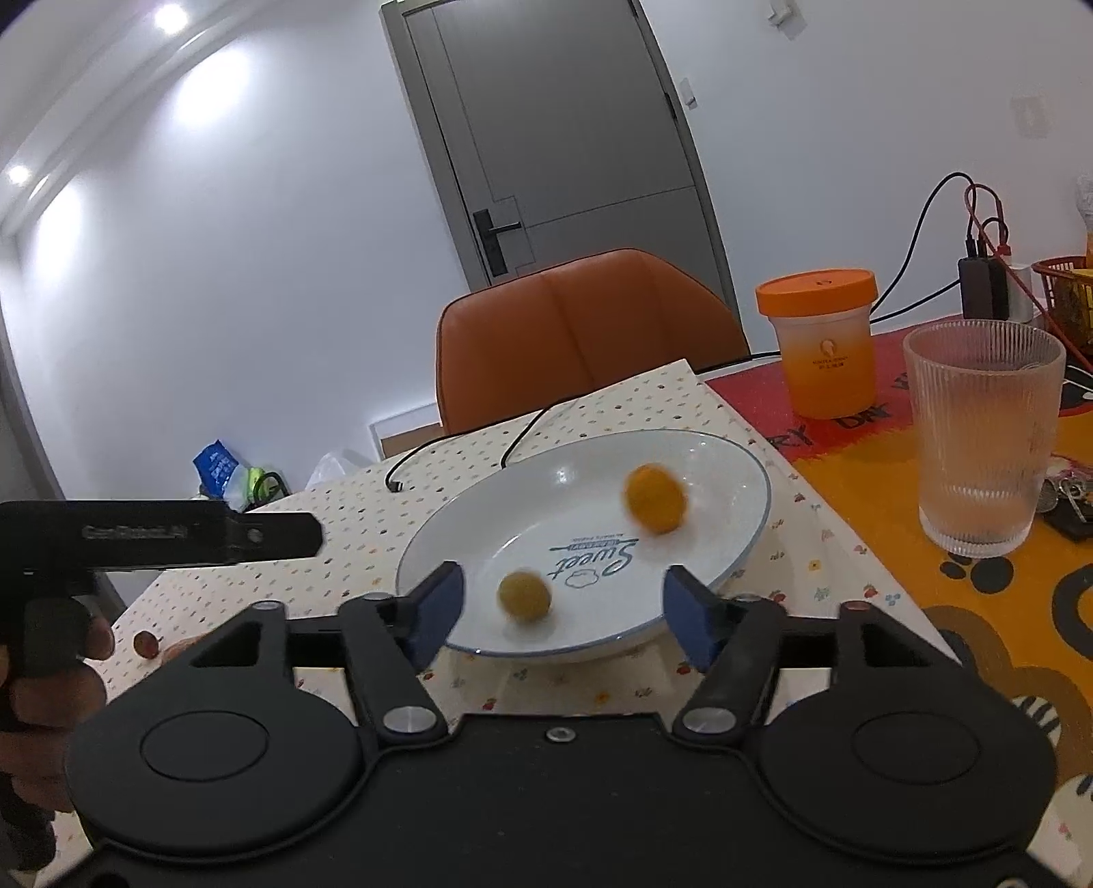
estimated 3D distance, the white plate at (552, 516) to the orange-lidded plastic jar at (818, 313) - 24 cm
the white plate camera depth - 34 cm
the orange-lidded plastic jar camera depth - 33 cm
